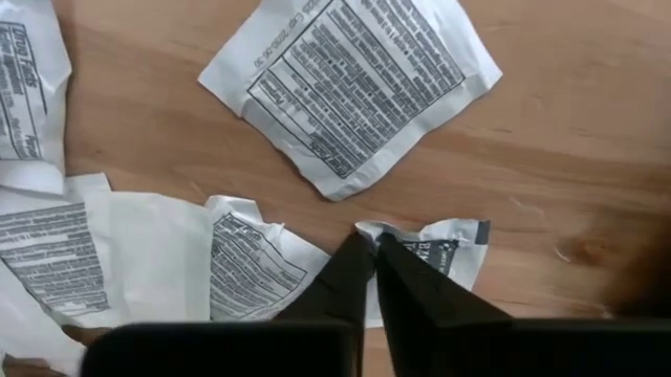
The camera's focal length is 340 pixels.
distance camera to the spot at pixel (542, 196): 4.0 inches.
the spot at pixel (495, 72) depth value: 3.3 inches.
the wooden tabletop located at (587, 157) depth (from camera): 3.7 inches.
the spot at pixel (185, 85) camera distance: 3.3 inches.
closer one (the spot at pixel (23, 115), the spot at pixel (122, 240)): The spot at pixel (23, 115).
